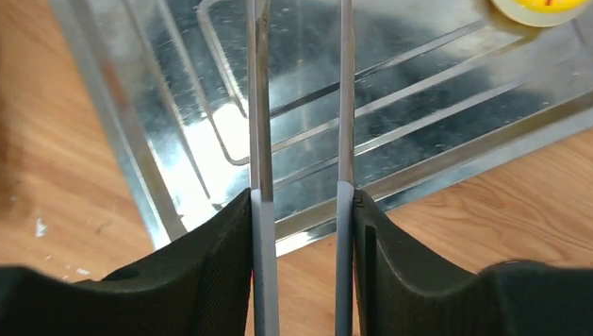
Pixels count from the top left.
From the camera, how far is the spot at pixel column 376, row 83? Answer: It's about 10.2 in away.
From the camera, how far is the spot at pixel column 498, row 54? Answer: It's about 9.8 in away.
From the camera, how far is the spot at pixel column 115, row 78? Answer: It's about 10.9 in away.
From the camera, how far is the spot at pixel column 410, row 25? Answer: It's about 10.0 in away.
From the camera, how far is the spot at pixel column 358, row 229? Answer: It's about 4.4 in away.
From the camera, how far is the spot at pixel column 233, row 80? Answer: It's about 10.6 in away.
